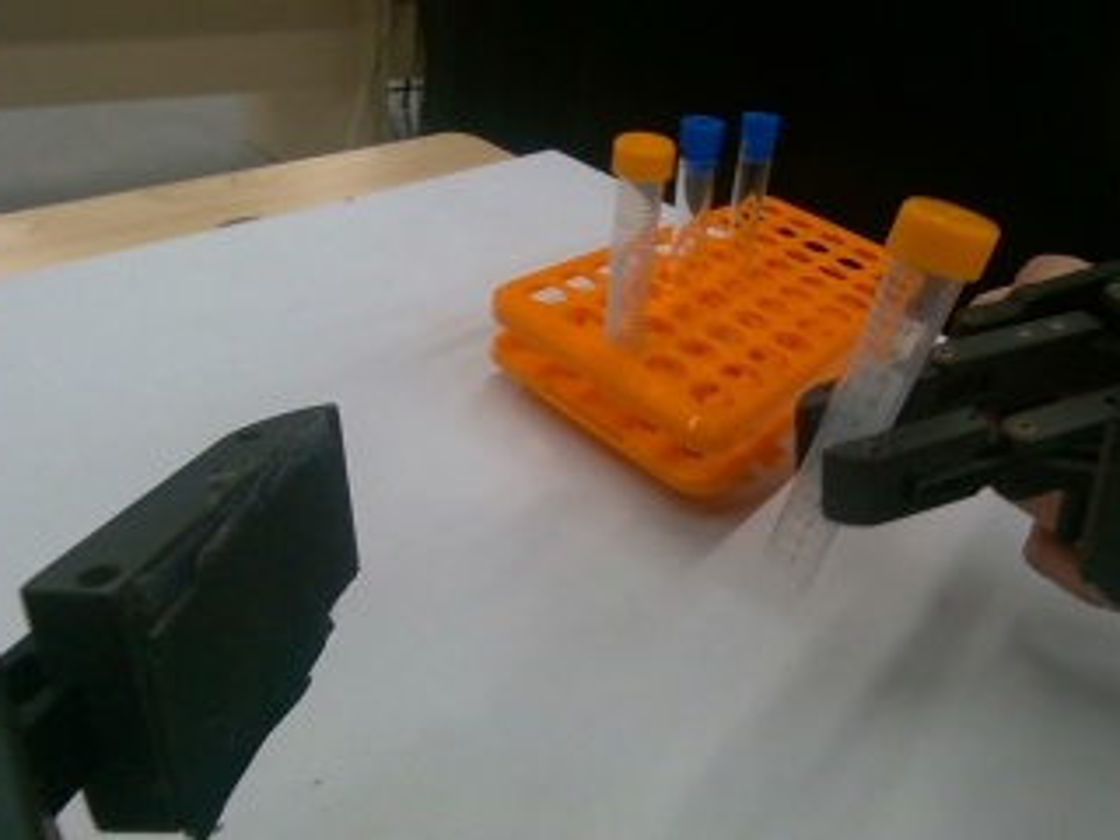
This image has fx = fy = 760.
<question>whats closer to the camera the orange rack located at 684,400 or the orange cap located at 943,236</question>
<answer>It's the orange cap.</answer>
<question>How much is the width of the orange cap located at 943,236 in mm?</question>
<answer>It's about 20 millimetres across.</answer>
<question>How far from the camera would you say the orange-capped graduated tube located at 645,152 is in mm?</question>
<answer>Estimated at 259 millimetres.</answer>
